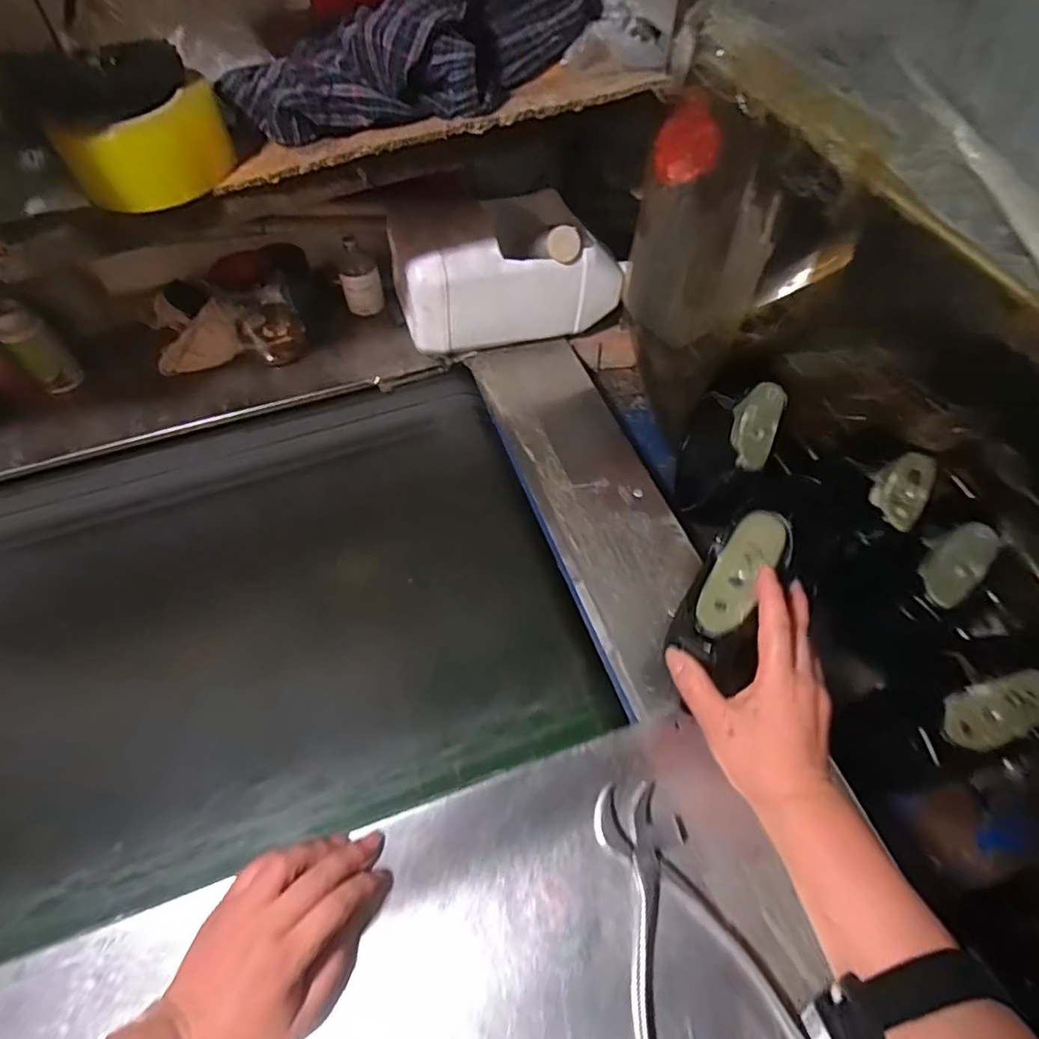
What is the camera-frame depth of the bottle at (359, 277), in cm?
74.2
